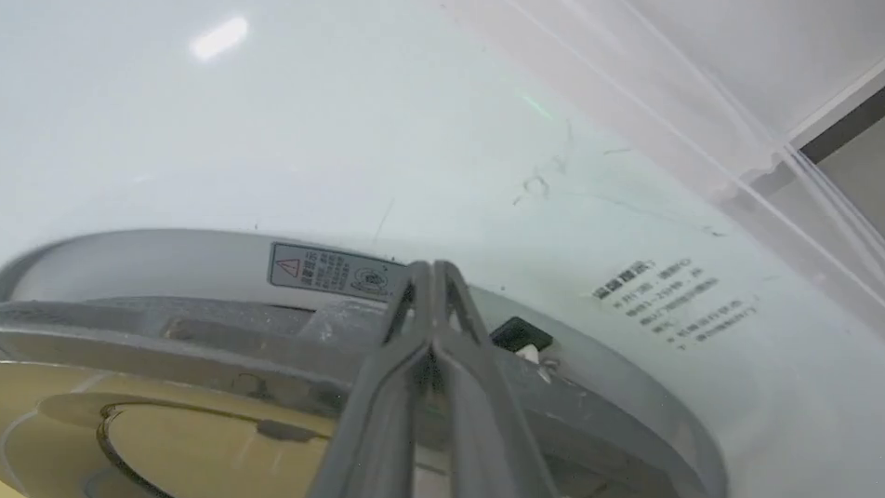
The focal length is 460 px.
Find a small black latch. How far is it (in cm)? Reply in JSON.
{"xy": [513, 334], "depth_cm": 15.6}
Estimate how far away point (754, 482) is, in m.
0.213
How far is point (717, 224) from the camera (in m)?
0.120
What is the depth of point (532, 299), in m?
0.150
